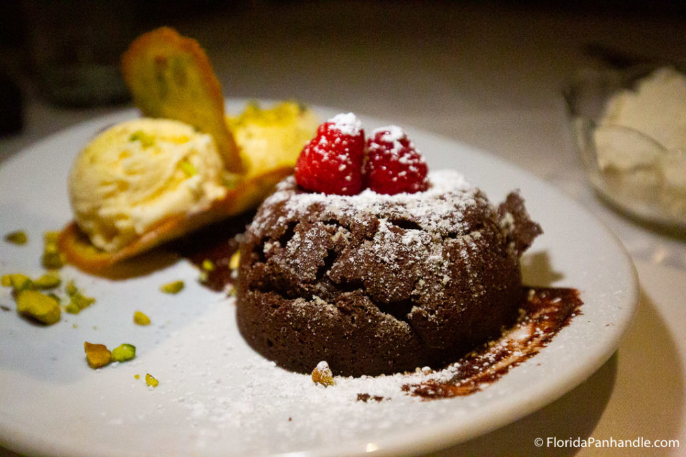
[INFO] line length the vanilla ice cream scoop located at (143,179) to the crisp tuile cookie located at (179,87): 40 mm
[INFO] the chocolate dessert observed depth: 241 mm
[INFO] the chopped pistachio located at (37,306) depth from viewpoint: 261 mm
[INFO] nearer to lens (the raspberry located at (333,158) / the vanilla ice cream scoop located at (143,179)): the raspberry
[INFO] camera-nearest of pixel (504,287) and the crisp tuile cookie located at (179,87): pixel (504,287)
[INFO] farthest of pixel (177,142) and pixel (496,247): pixel (177,142)
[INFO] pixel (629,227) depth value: 332 mm
